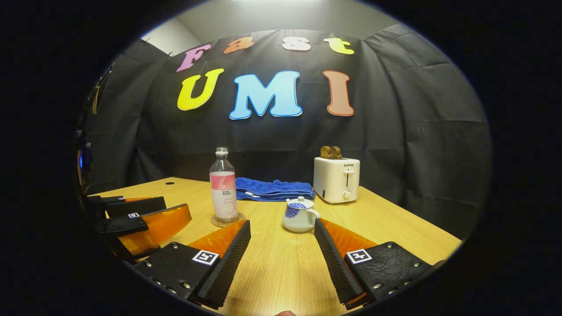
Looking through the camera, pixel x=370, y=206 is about 365 mm away.
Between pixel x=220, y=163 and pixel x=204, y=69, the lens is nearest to pixel x=220, y=163.
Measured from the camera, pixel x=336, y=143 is 639 mm away.
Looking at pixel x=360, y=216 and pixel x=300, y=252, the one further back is pixel x=360, y=216.
